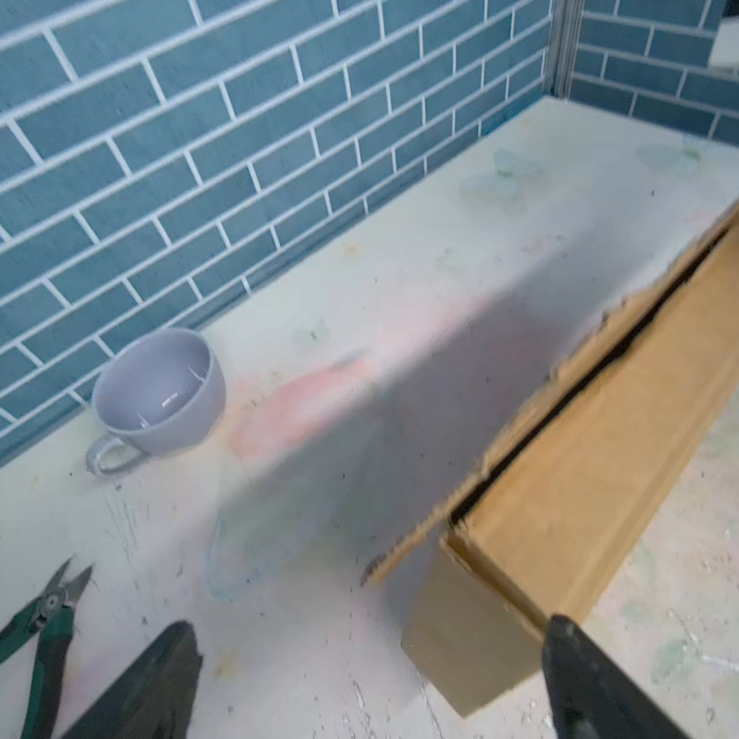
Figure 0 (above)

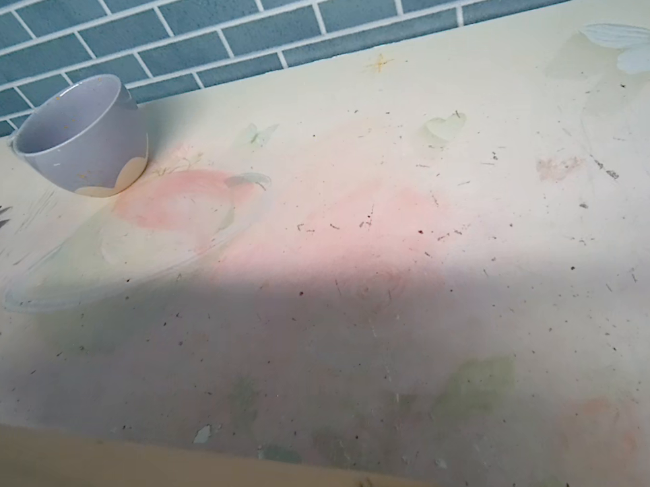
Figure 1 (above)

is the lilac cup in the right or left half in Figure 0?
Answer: left
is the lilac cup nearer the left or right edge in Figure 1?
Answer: left
